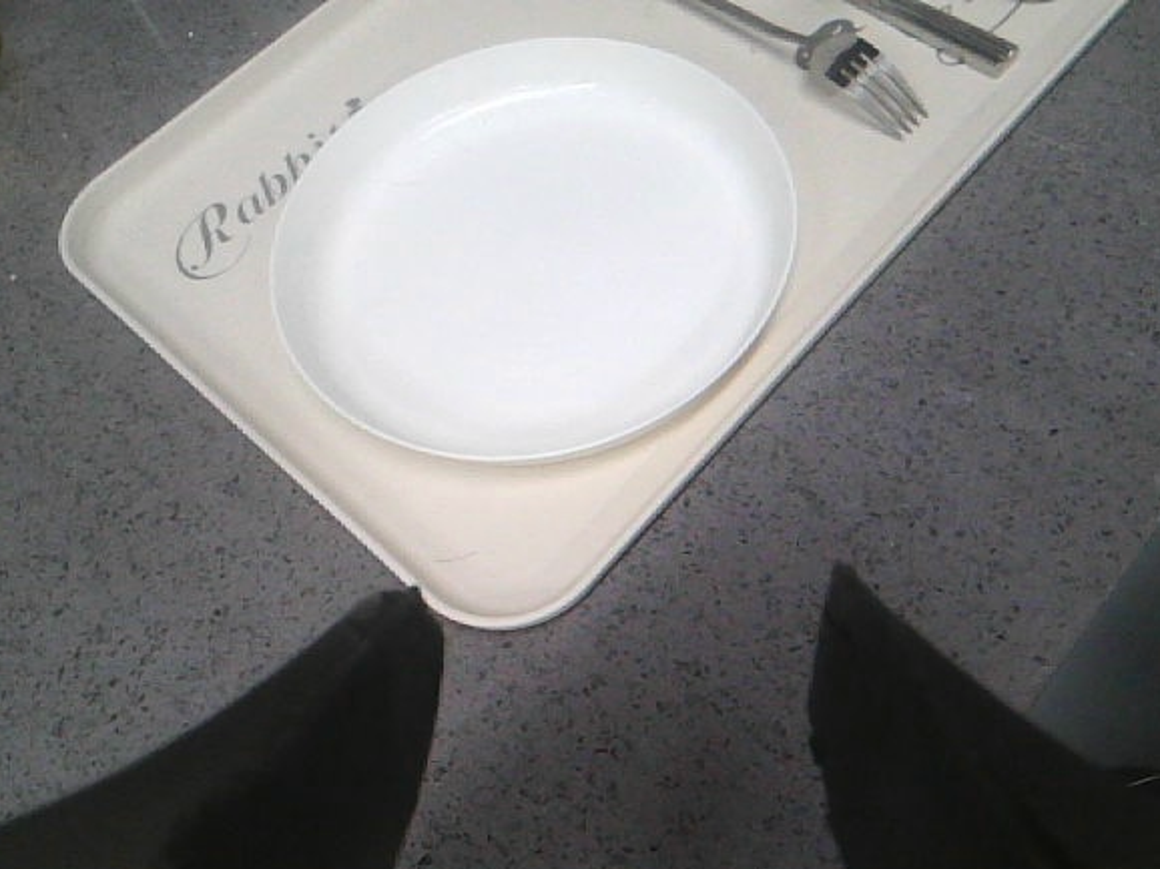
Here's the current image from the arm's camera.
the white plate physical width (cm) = 18
